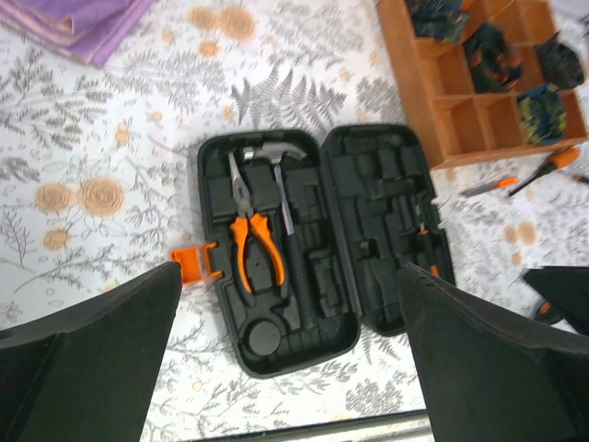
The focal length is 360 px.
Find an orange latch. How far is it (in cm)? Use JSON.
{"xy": [189, 257], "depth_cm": 36.1}
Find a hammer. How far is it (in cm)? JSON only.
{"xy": [272, 151], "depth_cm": 39.5}
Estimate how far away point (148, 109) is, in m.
0.38
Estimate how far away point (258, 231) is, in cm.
37.1
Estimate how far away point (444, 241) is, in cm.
46.0
